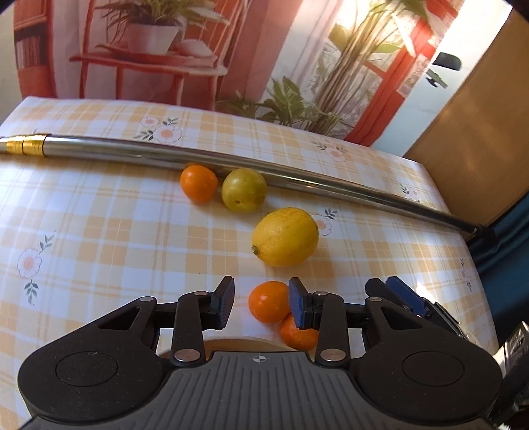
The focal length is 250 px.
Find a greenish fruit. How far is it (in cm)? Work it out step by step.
Position in the image: (245, 185)
Opposite edges: (222, 187), (266, 193)
Size in pixels = √((266 − 222)² + (193 − 187)²) = 44 px
Physical size ≈ 4.4 cm
Distance from the camera = focal length × physical size / size in pixels = 250 × 4.4 / 44 = 25.0 cm
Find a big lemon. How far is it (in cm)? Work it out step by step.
Position in the image: (285, 236)
Opposite edges: (252, 237), (318, 237)
Size in pixels = 318 − 252 = 66 px
Physical size ≈ 6.0 cm
Distance from the camera = focal length × physical size / size in pixels = 250 × 6.0 / 66 = 22.7 cm
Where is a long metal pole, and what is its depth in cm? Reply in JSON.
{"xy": [89, 148], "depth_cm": 22.0}
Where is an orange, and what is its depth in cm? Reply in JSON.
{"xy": [268, 306], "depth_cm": 18.8}
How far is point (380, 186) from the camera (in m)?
0.387
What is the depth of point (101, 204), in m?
0.214
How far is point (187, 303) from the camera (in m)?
0.091
